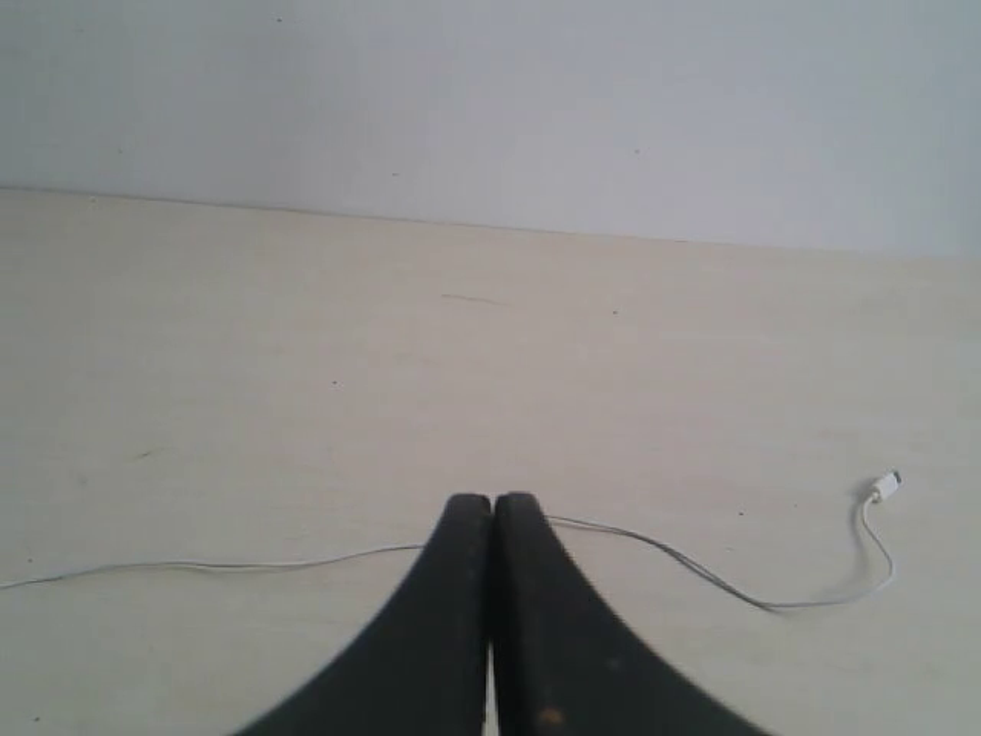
[request] In which lateral direction, left or right, does the small white plug at (886, 483) sit relative to the gripper?
[reply] right
[request] What's the depth of the small white plug at (886, 483) in this frame (inches)?
[reply] 17.1
